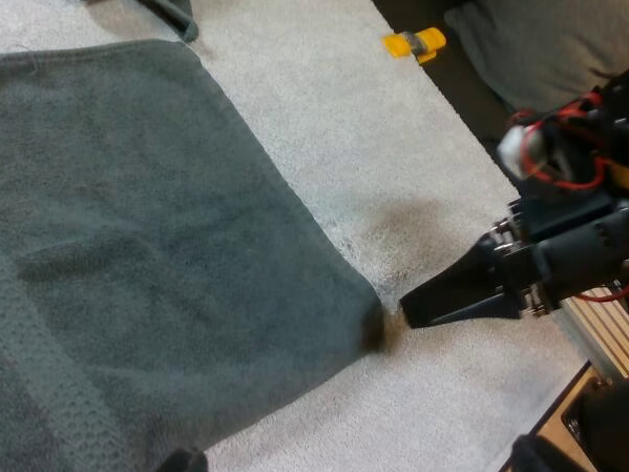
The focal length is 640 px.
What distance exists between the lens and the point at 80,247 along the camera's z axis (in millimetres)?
356

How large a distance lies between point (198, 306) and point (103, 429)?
88 millimetres

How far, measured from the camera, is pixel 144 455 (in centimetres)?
32.7

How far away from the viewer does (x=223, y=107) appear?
0.454m

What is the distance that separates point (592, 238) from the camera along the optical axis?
13.15 inches

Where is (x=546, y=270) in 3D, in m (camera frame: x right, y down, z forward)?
(0.126, 0.019, 0.345)

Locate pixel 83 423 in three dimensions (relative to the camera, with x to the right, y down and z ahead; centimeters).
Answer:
(-11.3, 9.1, 31.8)

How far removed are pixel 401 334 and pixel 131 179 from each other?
0.704 ft

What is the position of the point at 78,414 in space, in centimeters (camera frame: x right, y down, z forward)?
(-11.6, 8.8, 31.8)

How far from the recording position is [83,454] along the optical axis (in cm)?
31.2

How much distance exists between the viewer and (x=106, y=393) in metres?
0.330

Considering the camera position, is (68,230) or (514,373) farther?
(514,373)

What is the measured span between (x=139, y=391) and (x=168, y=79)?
8.31 inches

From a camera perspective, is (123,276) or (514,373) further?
(514,373)

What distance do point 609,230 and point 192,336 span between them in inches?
9.24

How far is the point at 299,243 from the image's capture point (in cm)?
44.2

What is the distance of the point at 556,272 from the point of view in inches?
13.53

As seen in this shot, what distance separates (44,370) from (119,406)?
4.0cm

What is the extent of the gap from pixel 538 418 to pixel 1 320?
1.285 ft

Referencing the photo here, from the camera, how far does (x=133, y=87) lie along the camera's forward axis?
419 mm
